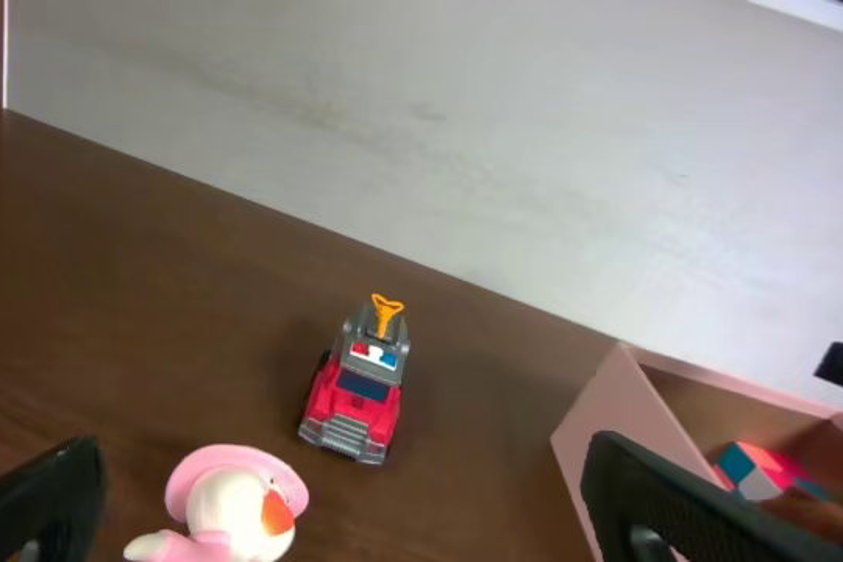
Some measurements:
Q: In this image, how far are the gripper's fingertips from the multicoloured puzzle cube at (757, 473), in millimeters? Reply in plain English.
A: The Euclidean distance from the gripper fingertips to the multicoloured puzzle cube at (757, 473) is 416mm.
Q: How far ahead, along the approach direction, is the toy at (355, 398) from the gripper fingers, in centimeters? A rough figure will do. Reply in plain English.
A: The along-axis distance from the fingertips to the toy at (355, 398) works out to 18cm.
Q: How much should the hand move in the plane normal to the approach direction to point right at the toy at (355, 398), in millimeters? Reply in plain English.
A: Aligning the claw with the toy at (355, 398) in the gripper's frame takes 5mm right and 130mm down.
